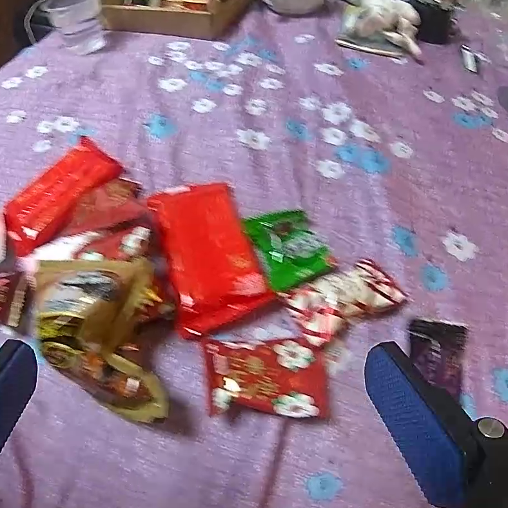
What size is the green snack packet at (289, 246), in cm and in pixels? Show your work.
Actual span ≈ 5.0 cm
Endpoints: (274, 212), (306, 281)
Apparent span = √((306 - 274)² + (281 - 212)²) = 76 px
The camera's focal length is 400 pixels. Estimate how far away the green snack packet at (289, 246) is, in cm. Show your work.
Depth = focal length × actual span / apparent span = 400 × 5.0 / 76 = 26.3 cm
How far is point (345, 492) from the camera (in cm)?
16.7
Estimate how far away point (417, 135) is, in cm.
30.5
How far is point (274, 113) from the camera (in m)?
0.333
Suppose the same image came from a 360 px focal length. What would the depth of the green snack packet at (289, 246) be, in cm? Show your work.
Depth = focal length × actual span / apparent span = 360 × 5.0 / 76 = 23.7 cm
